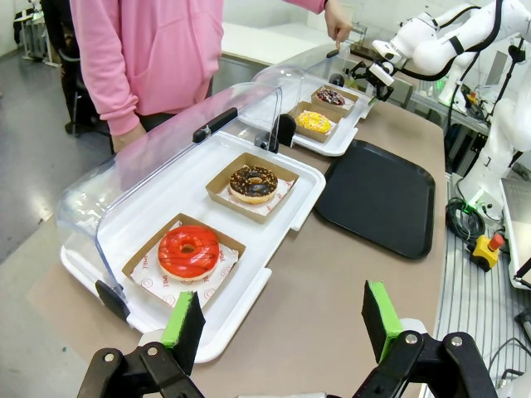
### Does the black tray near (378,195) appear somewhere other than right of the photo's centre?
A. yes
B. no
B

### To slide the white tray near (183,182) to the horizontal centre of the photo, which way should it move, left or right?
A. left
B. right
B

